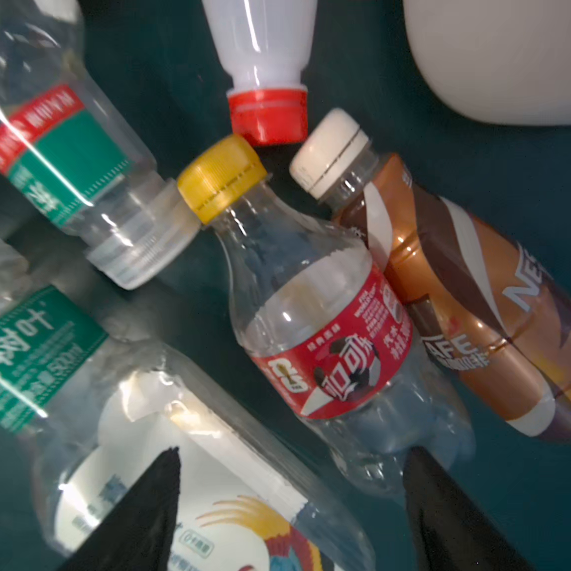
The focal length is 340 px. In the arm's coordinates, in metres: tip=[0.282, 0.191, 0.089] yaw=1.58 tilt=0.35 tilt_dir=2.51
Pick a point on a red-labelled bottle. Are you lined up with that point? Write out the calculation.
Red-labelled bottle: pixel (333, 362)
Spot straight below the gripper: (249, 356)
Error right in the picture: about 0.021 m
Error up in the picture: about 0.021 m
Picture right, in the arm's axes = (cos(yaw), sin(yaw)) = (cos(1.58), sin(1.58)) = (-0.009, 1.000)
Picture up, in the arm's axes = (-sin(yaw), cos(yaw)) = (-1.000, -0.009)
Move = error right * picture right + error up * picture up = 0.021 * (-0.009, 1.000) + 0.021 * (-1.000, -0.009) = (-0.021, 0.021) m
Goal = tip + move = (0.282, 0.191) + (-0.021, 0.021) = (0.261, 0.212) m
Distance to move = sqrt((-0.021)^2 + 0.021^2) = 0.030 m
Lined up (within 0.02 m)? 0.030 >= 0.02, so no
